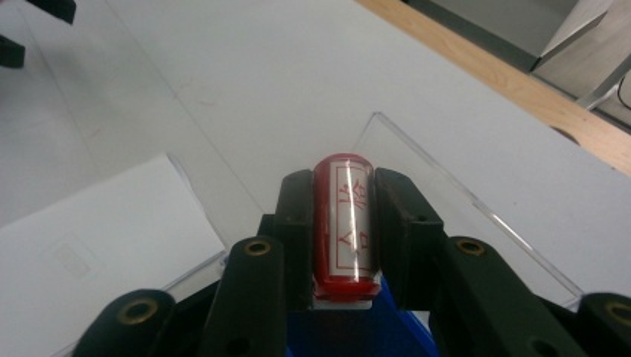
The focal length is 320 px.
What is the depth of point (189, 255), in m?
0.23
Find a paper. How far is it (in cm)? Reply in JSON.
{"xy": [124, 238], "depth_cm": 23.1}
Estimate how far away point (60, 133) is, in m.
0.29
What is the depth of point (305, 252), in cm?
7.7
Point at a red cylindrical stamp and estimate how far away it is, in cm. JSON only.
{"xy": [344, 240], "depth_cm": 9.0}
